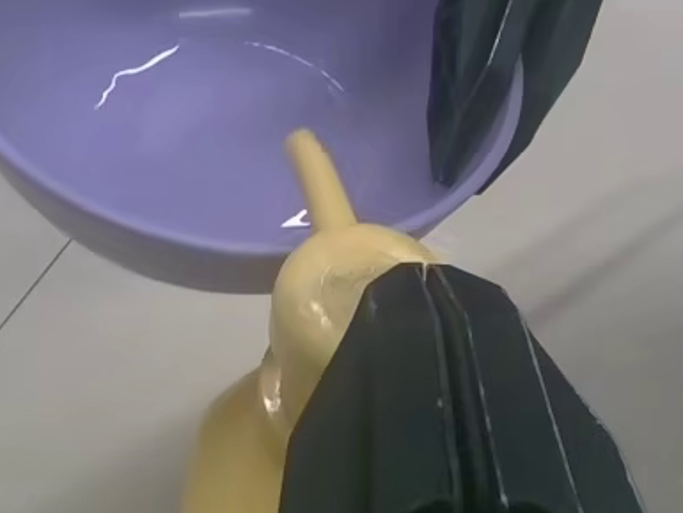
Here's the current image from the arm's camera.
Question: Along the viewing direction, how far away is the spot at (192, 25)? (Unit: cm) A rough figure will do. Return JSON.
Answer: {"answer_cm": 21}

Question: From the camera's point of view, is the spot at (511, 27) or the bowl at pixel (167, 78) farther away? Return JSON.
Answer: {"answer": "bowl at pixel (167, 78)"}

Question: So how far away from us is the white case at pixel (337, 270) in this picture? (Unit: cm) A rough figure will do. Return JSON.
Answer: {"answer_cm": null}

